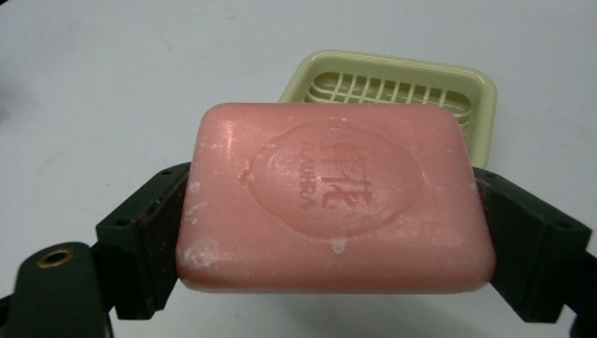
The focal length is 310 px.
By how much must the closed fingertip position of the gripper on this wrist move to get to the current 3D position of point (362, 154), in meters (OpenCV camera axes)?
(0.008, -0.010, -0.033)

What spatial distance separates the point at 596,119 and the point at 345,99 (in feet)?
0.50

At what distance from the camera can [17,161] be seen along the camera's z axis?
25.4cm

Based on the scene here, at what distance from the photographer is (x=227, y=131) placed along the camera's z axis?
0.08 meters

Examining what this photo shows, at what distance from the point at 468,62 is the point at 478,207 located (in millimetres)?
196

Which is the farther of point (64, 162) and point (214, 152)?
point (64, 162)

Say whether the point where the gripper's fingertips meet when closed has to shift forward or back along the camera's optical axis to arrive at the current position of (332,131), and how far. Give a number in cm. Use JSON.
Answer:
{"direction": "back", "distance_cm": 3.0}

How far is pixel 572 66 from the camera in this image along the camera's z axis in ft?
0.69

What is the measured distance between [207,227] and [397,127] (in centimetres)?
5.5

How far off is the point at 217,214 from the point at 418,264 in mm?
47

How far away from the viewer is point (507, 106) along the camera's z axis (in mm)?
202

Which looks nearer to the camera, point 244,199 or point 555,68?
point 244,199

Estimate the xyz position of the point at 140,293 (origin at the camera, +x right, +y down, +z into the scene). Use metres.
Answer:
(-0.034, 0.027, 0.066)

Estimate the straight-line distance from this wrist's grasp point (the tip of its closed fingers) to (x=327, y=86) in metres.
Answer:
0.13

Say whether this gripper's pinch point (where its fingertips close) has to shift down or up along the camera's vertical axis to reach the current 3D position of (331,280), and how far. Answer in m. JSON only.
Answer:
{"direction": "down", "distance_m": 0.018}

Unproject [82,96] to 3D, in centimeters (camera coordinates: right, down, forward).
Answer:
(-20.4, -6.8, 28.7)

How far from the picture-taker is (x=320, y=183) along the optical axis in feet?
0.25

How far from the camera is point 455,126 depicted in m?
0.08

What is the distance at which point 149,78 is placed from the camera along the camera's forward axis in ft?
0.93

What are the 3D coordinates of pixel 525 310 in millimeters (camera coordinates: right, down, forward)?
(51, 31, 67)

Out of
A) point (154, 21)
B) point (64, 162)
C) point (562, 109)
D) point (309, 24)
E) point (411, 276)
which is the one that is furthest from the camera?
point (154, 21)

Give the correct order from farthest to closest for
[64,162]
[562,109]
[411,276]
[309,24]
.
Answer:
1. [309,24]
2. [64,162]
3. [562,109]
4. [411,276]

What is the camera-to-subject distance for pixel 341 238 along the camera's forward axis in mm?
69

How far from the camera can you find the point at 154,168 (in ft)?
0.74

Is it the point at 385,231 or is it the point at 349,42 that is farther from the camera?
the point at 349,42

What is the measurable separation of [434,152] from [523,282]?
0.115 feet

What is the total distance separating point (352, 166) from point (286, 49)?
0.726ft
